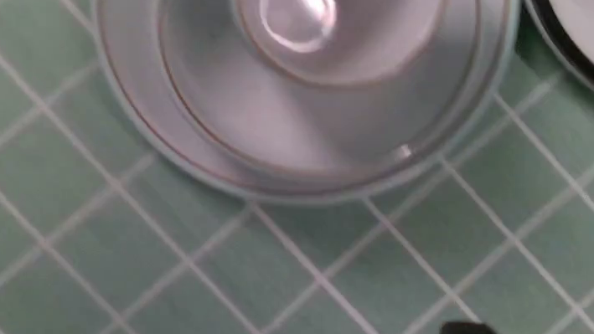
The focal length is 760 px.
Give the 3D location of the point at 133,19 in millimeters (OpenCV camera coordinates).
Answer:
(-68, -61, 316)

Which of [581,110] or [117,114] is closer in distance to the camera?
[117,114]

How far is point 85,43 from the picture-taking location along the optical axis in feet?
1.07

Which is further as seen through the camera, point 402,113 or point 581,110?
point 581,110

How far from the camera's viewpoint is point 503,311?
13.88 inches

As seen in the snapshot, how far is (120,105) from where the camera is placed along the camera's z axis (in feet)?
1.07

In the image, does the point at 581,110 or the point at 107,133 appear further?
the point at 581,110

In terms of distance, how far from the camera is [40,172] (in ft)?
1.05

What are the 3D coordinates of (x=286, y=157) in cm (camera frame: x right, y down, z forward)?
(-0.4, -0.4, 32.2)

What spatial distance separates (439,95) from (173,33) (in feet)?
0.38

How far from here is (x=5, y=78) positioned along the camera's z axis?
1.050ft

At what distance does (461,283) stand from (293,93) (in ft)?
0.38

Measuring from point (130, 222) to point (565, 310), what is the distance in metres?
0.20

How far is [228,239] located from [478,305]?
12.0 centimetres

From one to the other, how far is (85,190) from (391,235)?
5.37 inches

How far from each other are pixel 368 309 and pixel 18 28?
19.5 centimetres

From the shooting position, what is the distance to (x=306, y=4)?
12.33 inches

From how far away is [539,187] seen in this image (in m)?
0.36

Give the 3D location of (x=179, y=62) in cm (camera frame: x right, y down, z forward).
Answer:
(-4.9, -4.4, 31.8)

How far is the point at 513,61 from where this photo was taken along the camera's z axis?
35.3 cm

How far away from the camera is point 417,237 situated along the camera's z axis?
0.35 m
